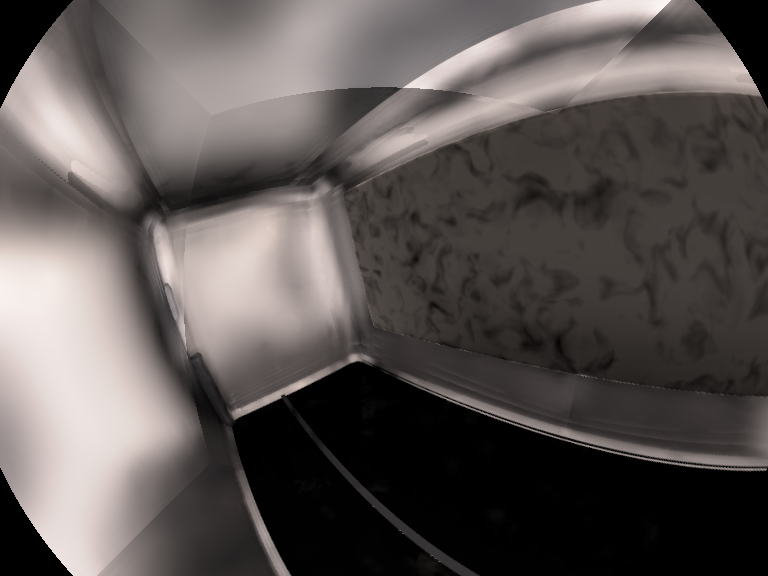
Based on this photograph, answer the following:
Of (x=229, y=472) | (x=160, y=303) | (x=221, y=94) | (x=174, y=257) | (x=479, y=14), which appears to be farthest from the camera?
(x=174, y=257)

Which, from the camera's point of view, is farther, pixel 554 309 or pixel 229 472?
pixel 229 472

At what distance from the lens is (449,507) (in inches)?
6.74

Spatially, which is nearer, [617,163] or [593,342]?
[617,163]

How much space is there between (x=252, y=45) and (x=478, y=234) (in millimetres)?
228

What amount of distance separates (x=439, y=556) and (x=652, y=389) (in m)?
0.23

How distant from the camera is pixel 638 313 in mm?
124

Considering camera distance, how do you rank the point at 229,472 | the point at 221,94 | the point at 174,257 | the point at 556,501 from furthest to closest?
the point at 174,257 > the point at 229,472 > the point at 556,501 > the point at 221,94

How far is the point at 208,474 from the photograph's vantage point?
0.491 ft

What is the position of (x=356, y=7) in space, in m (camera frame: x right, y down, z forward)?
(-0.013, -0.132, 0.067)

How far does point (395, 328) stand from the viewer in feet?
1.24

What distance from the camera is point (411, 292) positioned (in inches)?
12.82

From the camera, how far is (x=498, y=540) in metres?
0.12

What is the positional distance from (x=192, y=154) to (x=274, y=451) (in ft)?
1.21

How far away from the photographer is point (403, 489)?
205 millimetres

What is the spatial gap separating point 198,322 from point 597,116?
53.9 cm

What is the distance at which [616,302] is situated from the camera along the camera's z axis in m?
0.14

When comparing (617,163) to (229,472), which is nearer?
(617,163)

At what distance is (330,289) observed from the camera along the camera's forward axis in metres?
0.49

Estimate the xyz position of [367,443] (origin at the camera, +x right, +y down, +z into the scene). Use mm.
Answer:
(-21, 198, 284)

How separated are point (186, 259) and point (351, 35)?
0.39 meters

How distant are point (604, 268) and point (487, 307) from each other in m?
0.12

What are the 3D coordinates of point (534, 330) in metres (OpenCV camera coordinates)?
(0.139, 0.039, 0.206)
